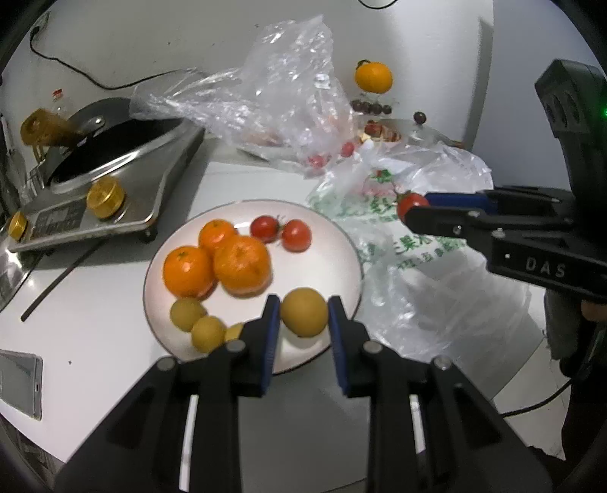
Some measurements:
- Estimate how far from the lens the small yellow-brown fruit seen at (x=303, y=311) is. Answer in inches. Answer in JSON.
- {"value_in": 4.2}
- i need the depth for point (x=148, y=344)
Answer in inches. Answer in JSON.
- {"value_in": 5.8}
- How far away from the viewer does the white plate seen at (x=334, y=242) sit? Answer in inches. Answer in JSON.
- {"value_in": 8.1}
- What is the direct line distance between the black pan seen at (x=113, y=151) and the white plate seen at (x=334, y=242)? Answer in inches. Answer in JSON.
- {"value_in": 12.6}
